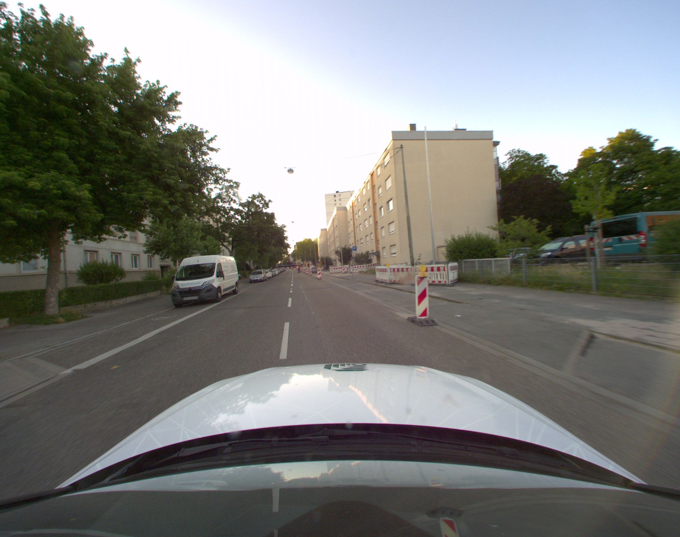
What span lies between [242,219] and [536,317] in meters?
35.8

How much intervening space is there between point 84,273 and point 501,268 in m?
25.2

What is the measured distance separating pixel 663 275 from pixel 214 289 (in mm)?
16526

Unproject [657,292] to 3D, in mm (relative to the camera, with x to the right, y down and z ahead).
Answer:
(8444, 620, 6902)

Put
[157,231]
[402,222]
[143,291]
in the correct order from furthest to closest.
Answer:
[402,222] > [157,231] > [143,291]

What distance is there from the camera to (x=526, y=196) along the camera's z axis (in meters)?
28.8

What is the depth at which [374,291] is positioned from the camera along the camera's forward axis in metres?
14.2

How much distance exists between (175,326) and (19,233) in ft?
22.7

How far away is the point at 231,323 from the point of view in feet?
25.0

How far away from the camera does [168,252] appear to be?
20314 mm

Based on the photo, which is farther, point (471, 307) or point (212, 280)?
point (212, 280)

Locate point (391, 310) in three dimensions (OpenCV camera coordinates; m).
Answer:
(1.65, 1.33, 8.47)

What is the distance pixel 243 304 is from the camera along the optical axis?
37.5 feet

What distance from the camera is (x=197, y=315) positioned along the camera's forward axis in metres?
9.32

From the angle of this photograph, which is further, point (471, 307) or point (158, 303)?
point (158, 303)

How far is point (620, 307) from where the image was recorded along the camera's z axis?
6204mm

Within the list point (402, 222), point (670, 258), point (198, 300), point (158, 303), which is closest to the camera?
point (670, 258)

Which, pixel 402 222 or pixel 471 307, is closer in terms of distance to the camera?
pixel 471 307

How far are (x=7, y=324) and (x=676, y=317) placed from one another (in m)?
18.5

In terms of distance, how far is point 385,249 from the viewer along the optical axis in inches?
1424

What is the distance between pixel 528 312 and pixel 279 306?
324 inches

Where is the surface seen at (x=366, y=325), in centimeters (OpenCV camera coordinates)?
(68, 143, 671)

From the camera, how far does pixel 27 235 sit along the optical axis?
29.6 feet
